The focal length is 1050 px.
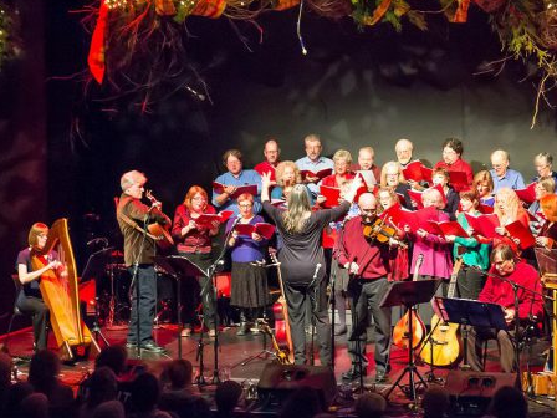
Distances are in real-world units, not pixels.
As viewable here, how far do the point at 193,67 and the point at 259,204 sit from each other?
251cm

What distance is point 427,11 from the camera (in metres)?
12.4

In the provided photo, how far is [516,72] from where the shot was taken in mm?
12553

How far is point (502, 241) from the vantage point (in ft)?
31.0

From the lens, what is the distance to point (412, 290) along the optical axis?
8090 millimetres

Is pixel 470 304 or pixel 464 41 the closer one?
pixel 470 304

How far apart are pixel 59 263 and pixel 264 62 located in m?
4.33

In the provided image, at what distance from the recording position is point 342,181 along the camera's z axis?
445 inches

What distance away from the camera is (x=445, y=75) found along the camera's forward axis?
12801mm

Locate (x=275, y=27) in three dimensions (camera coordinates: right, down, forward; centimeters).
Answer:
(-4, -227, 1317)

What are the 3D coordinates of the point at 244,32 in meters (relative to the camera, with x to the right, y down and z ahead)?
(-0.43, -2.22, 13.25)

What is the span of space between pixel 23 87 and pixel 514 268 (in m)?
6.14

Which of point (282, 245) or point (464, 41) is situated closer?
point (282, 245)

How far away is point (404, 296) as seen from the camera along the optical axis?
26.7 feet

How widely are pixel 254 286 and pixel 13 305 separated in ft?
9.63

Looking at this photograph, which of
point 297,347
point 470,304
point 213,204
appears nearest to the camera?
point 470,304

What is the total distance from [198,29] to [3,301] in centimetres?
414

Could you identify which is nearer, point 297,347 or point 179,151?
point 297,347

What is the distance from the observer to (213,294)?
1020cm

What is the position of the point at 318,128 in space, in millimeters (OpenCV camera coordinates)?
(510, -1011, 13218)

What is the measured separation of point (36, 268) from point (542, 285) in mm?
4752

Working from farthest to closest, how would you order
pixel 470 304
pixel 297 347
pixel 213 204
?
pixel 213 204
pixel 297 347
pixel 470 304

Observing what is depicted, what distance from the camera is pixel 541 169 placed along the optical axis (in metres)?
11.3
